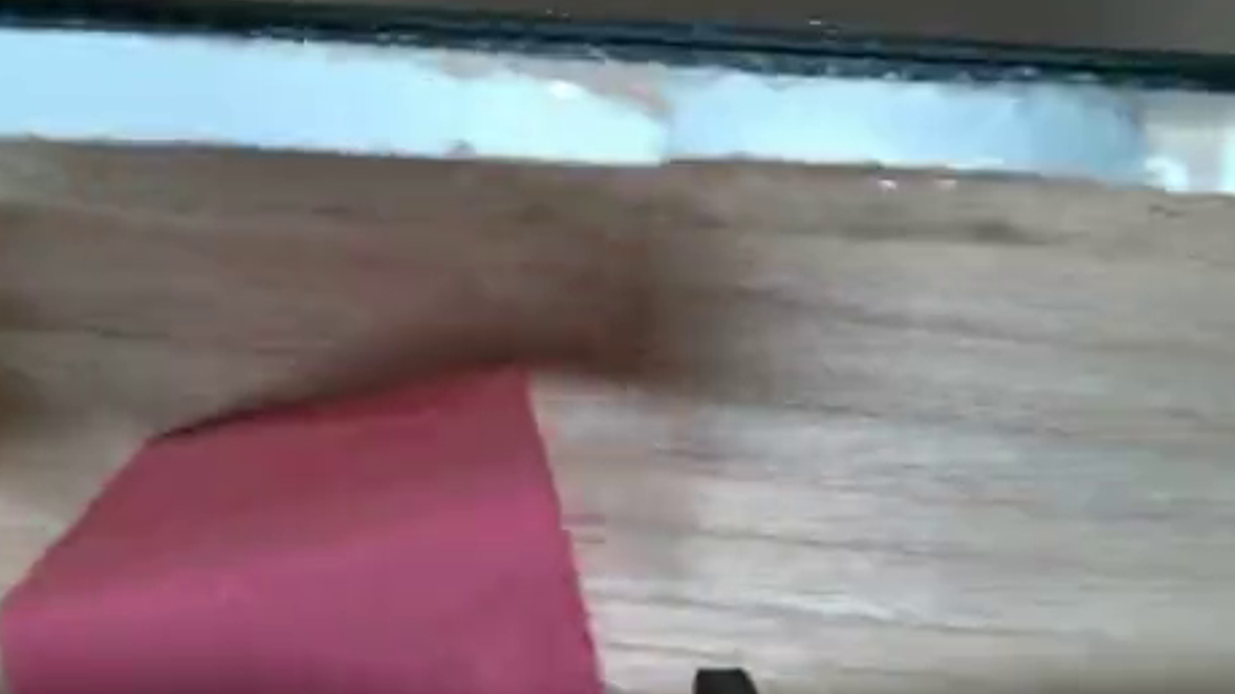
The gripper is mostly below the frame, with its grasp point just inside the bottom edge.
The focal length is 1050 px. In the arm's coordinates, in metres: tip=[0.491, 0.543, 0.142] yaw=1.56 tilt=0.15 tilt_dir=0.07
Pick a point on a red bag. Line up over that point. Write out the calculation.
Red bag: pixel (329, 692)
Where the gripper would land: (422, 684)
Gap right in the image ~ -0.007 m
Gap up in the image ~ 0.026 m
Image right, in the arm's axes = (cos(yaw), sin(yaw)) = (cos(1.56), sin(1.56)) = (0.011, 1.000)
Image up, in the arm's axes = (-sin(yaw), cos(yaw)) = (-1.000, 0.011)
Move = gap right * image right + gap up * image up = -0.007 * (0.011, 1.000) + 0.026 * (-1.000, 0.011) = (-0.026, -0.007) m
Target = tip + move = (0.491, 0.543) + (-0.026, -0.007) = (0.465, 0.536) m
Distance to move = sqrt((-0.026)**2 + (-0.007)**2) = 0.027 m
Already lined up (within 0.02 m)? 0.027 >= 0.02, so no
